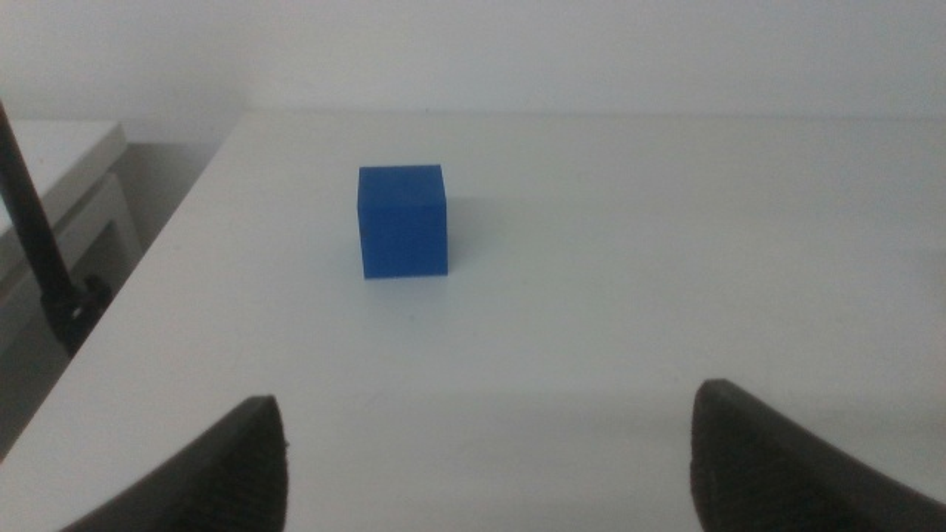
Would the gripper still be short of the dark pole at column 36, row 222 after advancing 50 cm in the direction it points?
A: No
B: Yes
A
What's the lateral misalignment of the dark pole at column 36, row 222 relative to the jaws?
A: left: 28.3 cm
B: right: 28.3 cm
A
